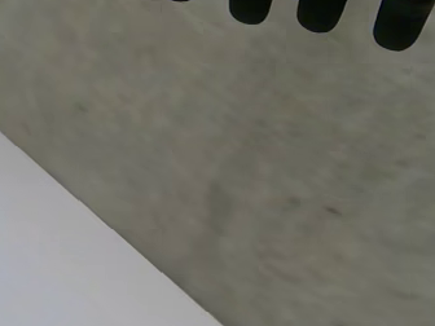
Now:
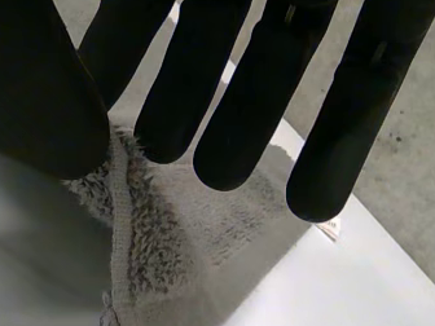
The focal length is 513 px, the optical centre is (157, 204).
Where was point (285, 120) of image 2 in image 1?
[216, 321]
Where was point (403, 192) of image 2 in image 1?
out of view
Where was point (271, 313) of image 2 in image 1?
out of view
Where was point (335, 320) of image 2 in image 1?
out of view
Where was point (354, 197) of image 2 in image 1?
out of view
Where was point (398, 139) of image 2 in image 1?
out of view
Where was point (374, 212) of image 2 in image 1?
out of view
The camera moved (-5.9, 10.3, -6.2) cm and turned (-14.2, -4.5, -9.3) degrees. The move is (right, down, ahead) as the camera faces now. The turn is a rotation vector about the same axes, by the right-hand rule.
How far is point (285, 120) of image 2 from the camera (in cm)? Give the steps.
Same point in image 1: (216, 321)
Lens distortion: small
Without the rotation = (216, 321) rotated by (14.2, 4.5, 9.3) degrees = (246, 204)
Shift in y = 204 - 120 = 84 px
Pixels from centre = 204 - 204 = 0 px
Depth = (focal length × move down - pixels from centre × move ahead) / shift = (513 × 10.3 - 0 × (-6.2)) / 84 = (5283.9 - 0) / 84 = 5283.9 / 84 = 62.9 cm
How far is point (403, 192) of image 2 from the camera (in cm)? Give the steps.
Same point in image 1: out of view, so can't triangulate
Depth by eye ≈ 56.9 cm
